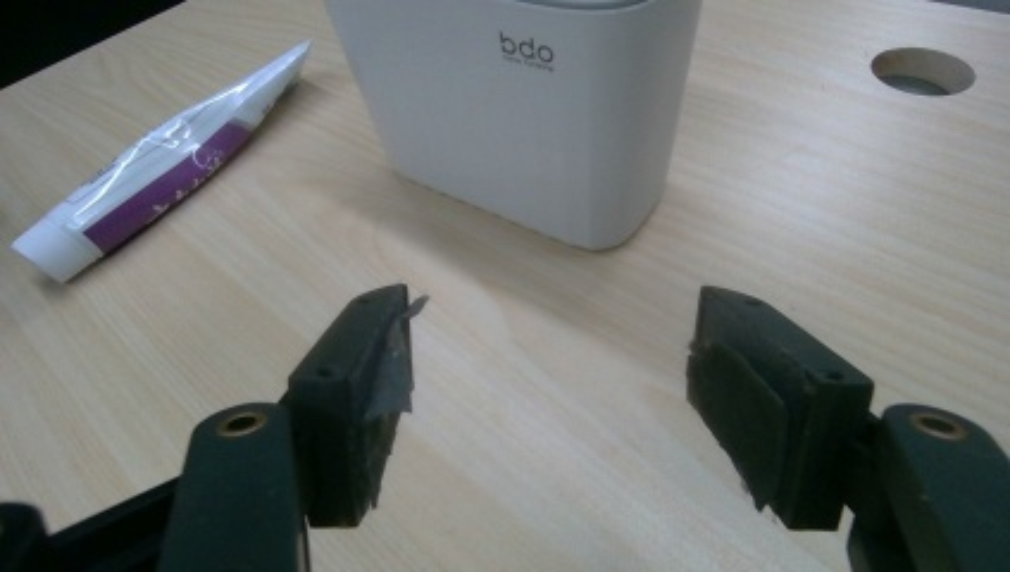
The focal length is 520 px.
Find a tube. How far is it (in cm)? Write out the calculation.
Pixel: (160, 168)
Edge pixels: (38, 267), (308, 51)
Size in the image = √((308 − 38)² + (267 − 51)²) = 346 px
Real size ≈ 18.7 cm
Distance from the camera = focal length × real size ÷ size in the image = 520 × 18.7 ÷ 346 = 28.1 cm
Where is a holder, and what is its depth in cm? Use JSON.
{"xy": [525, 117], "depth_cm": 19.5}
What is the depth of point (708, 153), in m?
0.27
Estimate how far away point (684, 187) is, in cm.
25.8
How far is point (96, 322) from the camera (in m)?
0.25
